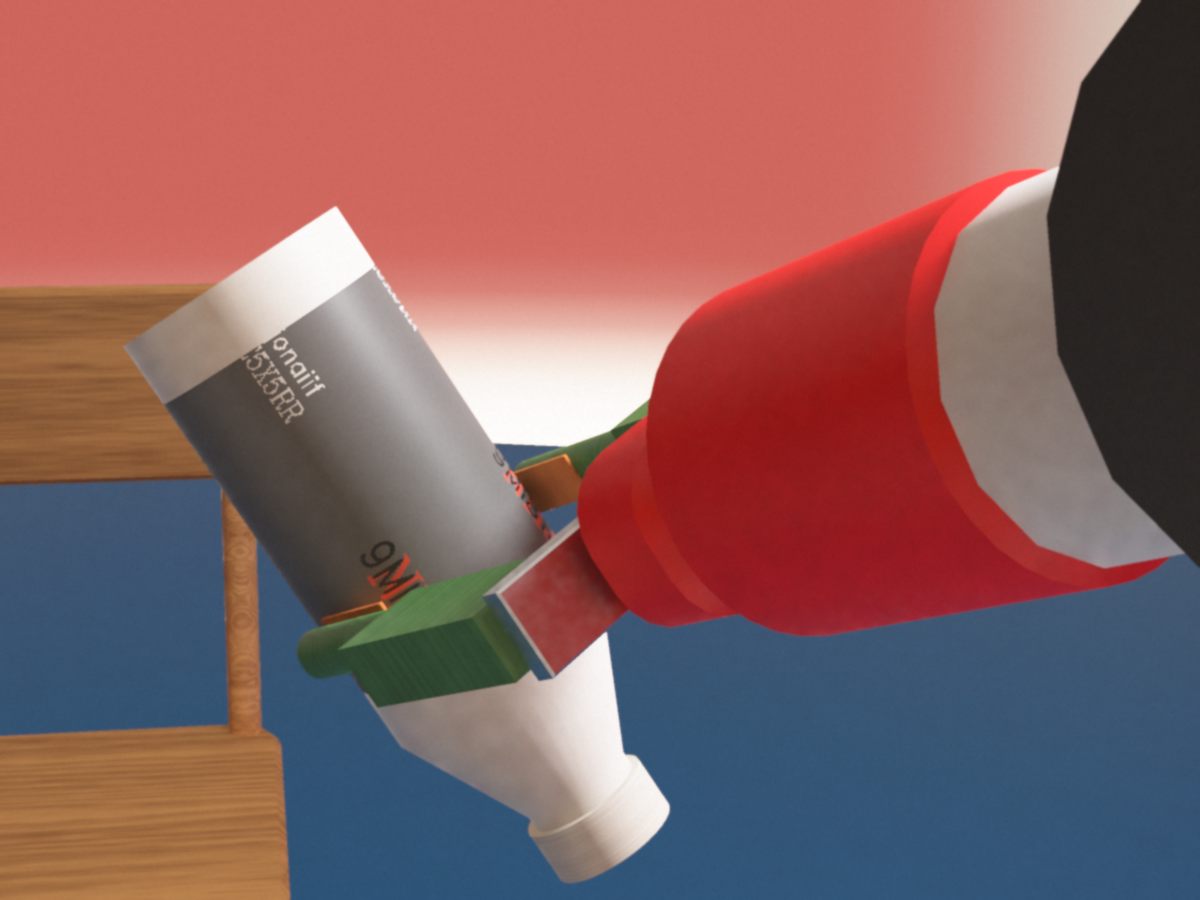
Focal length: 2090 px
Q1. Estimate the camera's range to the bottle seen at (392, 517). [centimetres]
A1. Somewhere near 43.7 cm.

Q2. Which object lies further away from the lens, point (664, 583) or point (545, 816)?
A2. My answer is point (545, 816).

Q3. If I'm looking through this camera, how far away is point (338, 856) (centimetres)?
A3. Looks like 258.5 cm.

Q4. I want to know how far point (1135, 29) is from the camera. [centimetres]
A4. Point (1135, 29) sits about 22.9 cm away.

Q5. Does point (277, 336) fall at a range of less than 70 cm from the camera? True or false?
A5. True.

